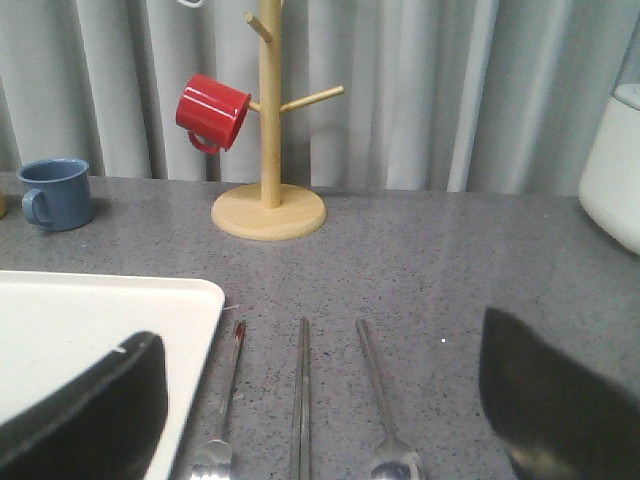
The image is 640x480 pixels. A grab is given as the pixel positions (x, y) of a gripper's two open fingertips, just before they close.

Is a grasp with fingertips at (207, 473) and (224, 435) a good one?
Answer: Yes

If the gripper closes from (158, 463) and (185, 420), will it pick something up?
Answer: No

